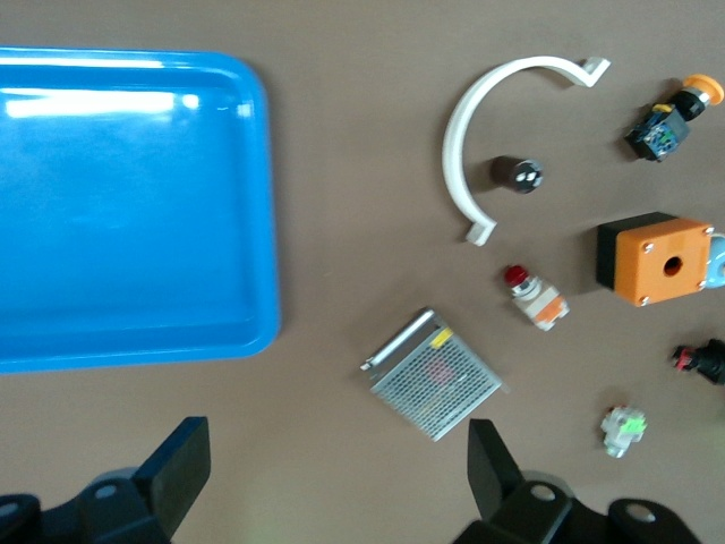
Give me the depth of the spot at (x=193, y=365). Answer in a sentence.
The camera depth at the spot at (x=193, y=365) is 0.451 meters.
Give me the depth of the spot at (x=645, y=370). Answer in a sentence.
The camera depth at the spot at (x=645, y=370) is 0.559 meters.
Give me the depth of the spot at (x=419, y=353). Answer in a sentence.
The camera depth at the spot at (x=419, y=353) is 0.445 meters.
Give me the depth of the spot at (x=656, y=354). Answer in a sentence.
The camera depth at the spot at (x=656, y=354) is 0.552 meters.
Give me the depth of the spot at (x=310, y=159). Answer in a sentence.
The camera depth at the spot at (x=310, y=159) is 0.398 meters.
